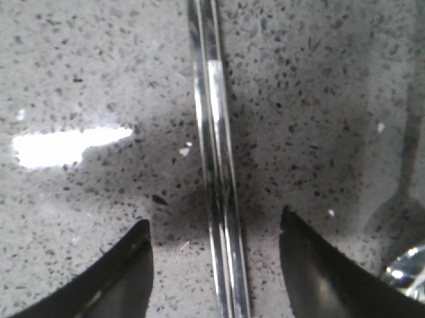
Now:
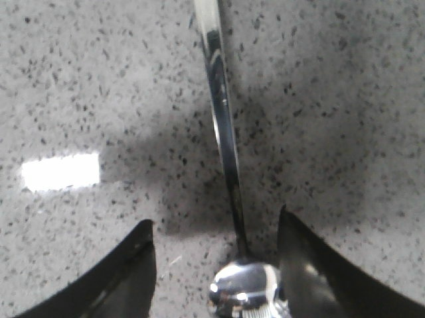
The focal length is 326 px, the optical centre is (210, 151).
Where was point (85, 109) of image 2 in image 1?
[287, 63]
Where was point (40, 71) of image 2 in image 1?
[249, 16]
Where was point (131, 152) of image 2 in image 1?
[326, 113]
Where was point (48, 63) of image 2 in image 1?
[259, 7]
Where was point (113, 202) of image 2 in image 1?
[294, 167]
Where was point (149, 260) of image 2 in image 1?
on the gripper
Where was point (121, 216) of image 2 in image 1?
[299, 184]
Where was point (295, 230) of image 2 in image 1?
on the gripper
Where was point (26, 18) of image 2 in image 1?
out of view
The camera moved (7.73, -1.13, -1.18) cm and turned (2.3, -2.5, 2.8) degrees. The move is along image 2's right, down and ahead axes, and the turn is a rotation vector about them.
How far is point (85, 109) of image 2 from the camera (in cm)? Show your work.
In image 1: (287, 63)
Lens distortion: small
Without the rotation = (287, 63) rotated by (-2.3, 2.5, -2.8) degrees = (297, 72)
Shift in x = 297 - 85 = 212 px
Pixels from centre = 297 - 210 = 87 px
Depth = (focal length · move right - pixels from centre · move ahead) / shift = (326 · 7.73 - 87 · (-1.18)) / 212 = (2519.98 - (-102.66)) / 212 = 2622.64 / 212 = 12.4 cm
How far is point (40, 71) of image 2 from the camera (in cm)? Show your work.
In image 1: (249, 16)
Lens distortion: small
Without the rotation = (249, 16) rotated by (-2.3, 2.5, -2.8) degrees = (256, 28)
Shift in x = 256 - 40 = 216 px
Pixels from centre = 256 - 210 = 46 px
Depth = (focal length · move right - pixels from centre · move ahead) / shift = (326 · 7.73 - 46 · (-1.18)) / 216 = (2519.98 - (-54.28)) / 216 = 2574.26 / 216 = 11.9 cm
